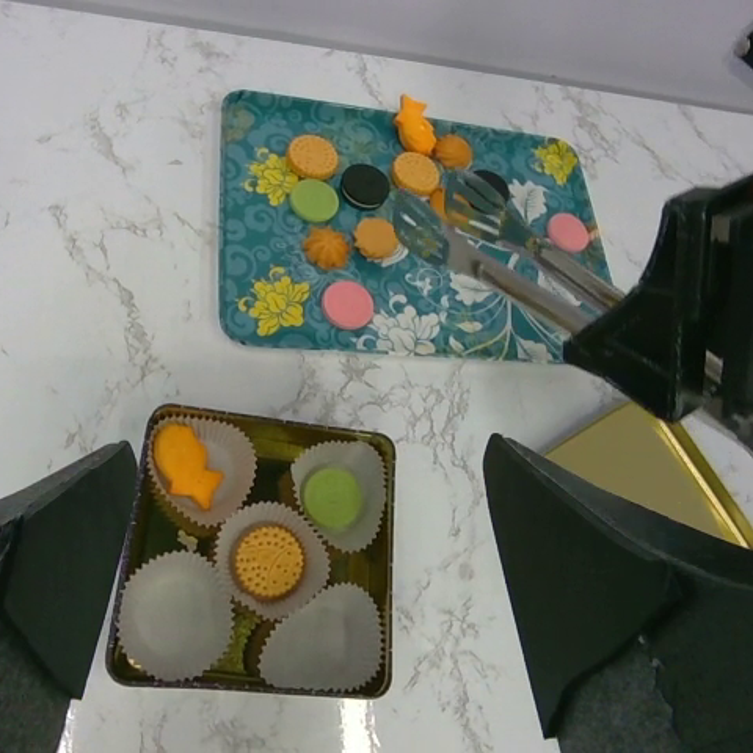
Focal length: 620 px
Input: Quick one: the orange round cookie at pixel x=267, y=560 wider than 0.028 metres?
Output: yes
Input: For the orange round cookie to reach the gold tin at pixel x=278, y=440, which vertical direction in the image does it need to move?
Output: up
